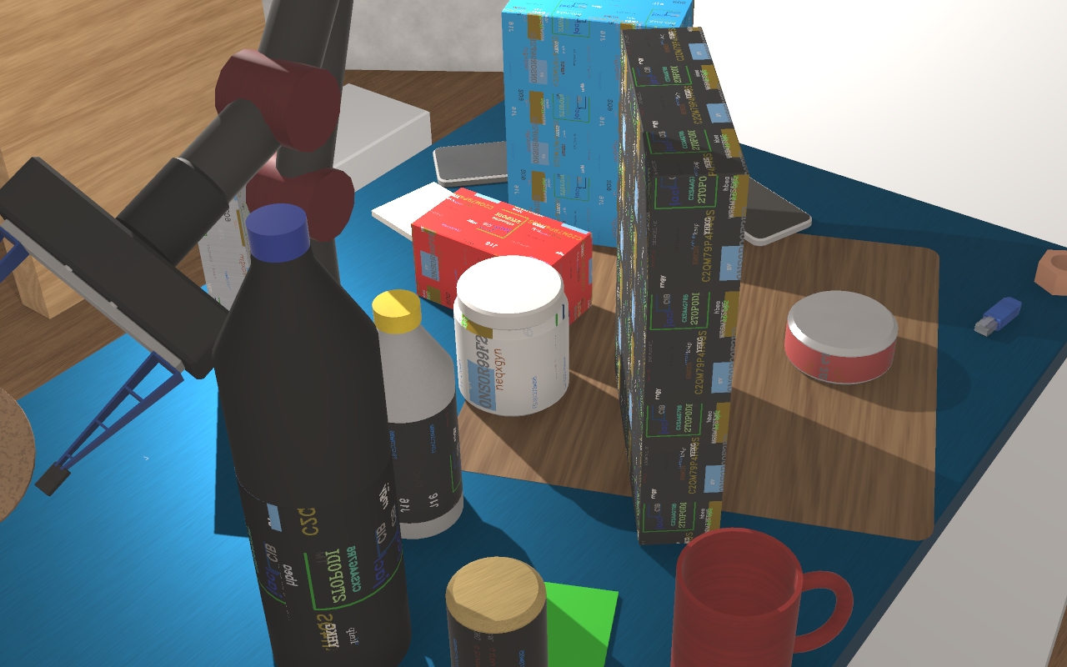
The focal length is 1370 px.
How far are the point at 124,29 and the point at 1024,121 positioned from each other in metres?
1.788

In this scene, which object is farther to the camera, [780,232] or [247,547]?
[780,232]

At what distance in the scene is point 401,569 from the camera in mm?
818

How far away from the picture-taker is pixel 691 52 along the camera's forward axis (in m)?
0.874

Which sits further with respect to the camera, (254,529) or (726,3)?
(726,3)

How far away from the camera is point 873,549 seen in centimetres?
91.6

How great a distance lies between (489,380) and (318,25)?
0.290 metres

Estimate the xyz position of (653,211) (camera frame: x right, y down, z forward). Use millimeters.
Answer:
(67, -68, 764)

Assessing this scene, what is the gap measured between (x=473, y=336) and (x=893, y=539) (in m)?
0.325

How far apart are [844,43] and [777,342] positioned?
47.9 centimetres

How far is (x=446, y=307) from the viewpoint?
115.0cm

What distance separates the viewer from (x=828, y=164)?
5.013ft

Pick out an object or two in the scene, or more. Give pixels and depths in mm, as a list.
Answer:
- bottle [313, 454]: 715 mm

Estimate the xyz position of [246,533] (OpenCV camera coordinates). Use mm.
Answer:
(-198, 137, 941)

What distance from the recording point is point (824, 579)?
2.584ft

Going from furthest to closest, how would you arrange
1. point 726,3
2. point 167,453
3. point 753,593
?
point 726,3
point 167,453
point 753,593

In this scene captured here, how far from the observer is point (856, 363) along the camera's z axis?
1.037m

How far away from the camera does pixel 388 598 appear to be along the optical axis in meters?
0.808
